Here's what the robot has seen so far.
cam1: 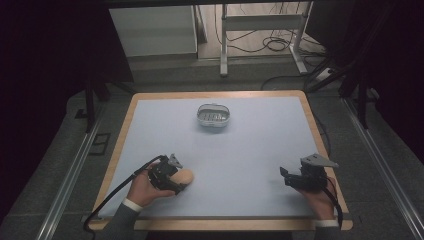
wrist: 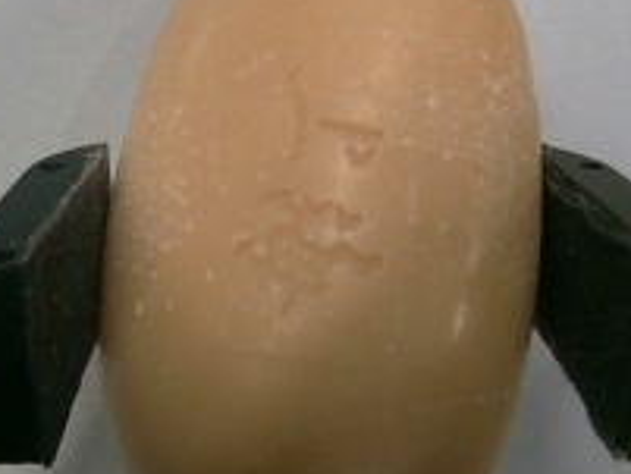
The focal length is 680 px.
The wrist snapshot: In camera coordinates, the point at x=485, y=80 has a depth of 9 cm.
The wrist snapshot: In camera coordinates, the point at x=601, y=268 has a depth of 9 cm.
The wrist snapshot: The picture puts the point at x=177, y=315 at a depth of 8 cm.
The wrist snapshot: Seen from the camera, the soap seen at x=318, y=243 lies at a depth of 8 cm.
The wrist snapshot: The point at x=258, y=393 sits 8 cm from the camera.
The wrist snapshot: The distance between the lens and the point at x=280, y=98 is 8 cm.
